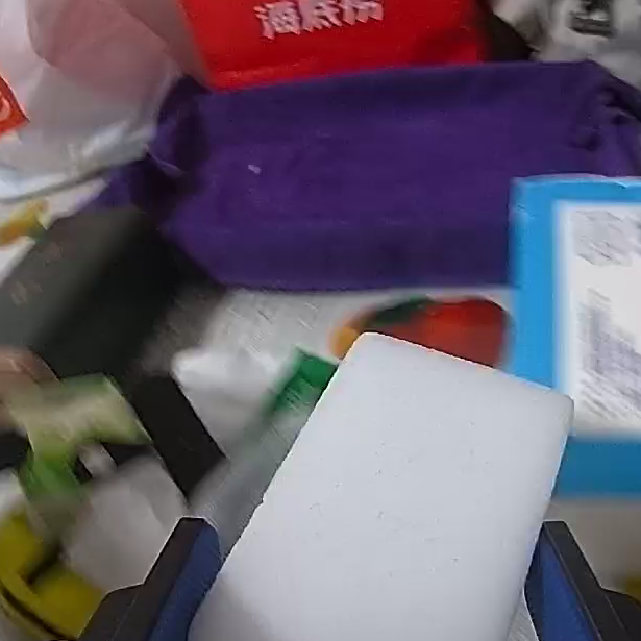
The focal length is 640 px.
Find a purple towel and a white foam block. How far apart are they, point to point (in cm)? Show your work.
Purple towel: pixel (368, 179), depth ≈ 40.0 cm
White foam block: pixel (356, 613), depth ≈ 10.0 cm
Offset in the image plane ≈ 16.1 cm
Depth offset = 40.0 - 10.0 = 30.0 cm
Total distance = √(offset in the image plane² + depth offset²) = √(16.1² + 30.0²) = 34.0 cm
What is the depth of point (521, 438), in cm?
12.0
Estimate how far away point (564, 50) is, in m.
0.41
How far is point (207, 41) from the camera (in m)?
0.47
